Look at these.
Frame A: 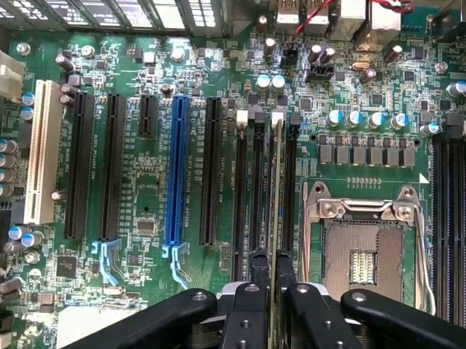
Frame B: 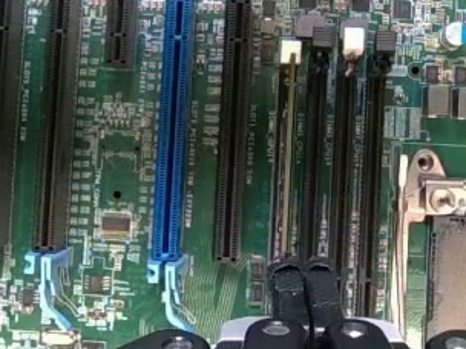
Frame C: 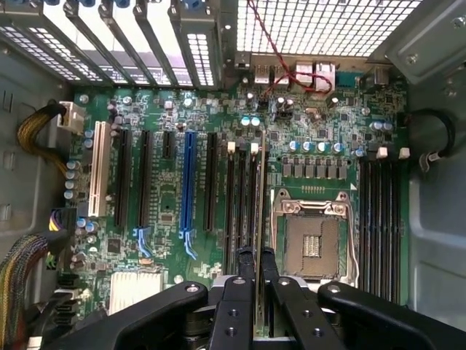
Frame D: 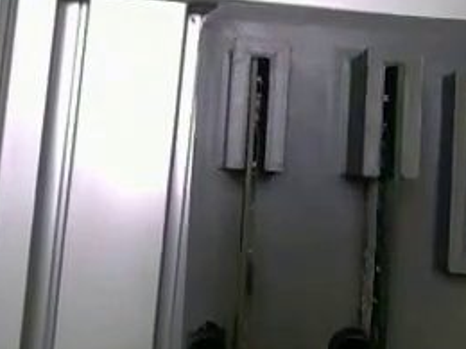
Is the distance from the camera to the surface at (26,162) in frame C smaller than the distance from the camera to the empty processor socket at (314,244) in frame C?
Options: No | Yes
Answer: Yes
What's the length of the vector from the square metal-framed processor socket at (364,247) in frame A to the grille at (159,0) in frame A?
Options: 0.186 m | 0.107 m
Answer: 0.186 m
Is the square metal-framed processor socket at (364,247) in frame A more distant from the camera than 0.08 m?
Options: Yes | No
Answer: Yes
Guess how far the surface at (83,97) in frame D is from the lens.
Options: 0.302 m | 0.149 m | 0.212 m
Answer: 0.212 m
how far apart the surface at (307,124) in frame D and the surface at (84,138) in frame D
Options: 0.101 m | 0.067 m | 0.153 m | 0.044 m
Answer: 0.067 m
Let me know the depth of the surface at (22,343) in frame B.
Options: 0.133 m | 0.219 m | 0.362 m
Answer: 0.219 m
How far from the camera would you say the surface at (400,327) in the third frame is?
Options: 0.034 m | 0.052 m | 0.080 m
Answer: 0.080 m
